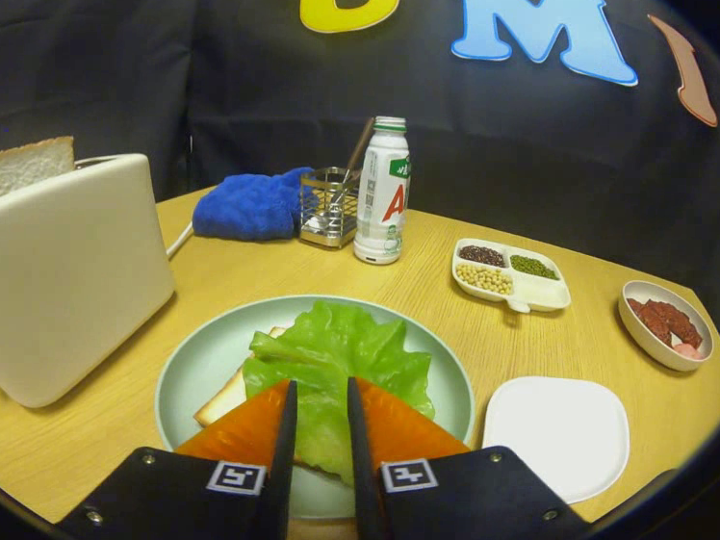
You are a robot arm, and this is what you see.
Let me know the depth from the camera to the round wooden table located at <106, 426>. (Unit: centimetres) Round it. 16 cm
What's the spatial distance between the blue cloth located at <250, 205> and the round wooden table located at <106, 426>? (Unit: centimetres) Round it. 39 cm
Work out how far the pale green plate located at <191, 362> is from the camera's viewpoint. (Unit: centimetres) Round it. 20 cm
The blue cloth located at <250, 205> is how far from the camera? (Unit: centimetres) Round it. 46 cm
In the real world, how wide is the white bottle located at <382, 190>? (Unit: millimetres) 58 mm
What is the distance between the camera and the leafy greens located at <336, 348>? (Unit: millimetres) 201 mm
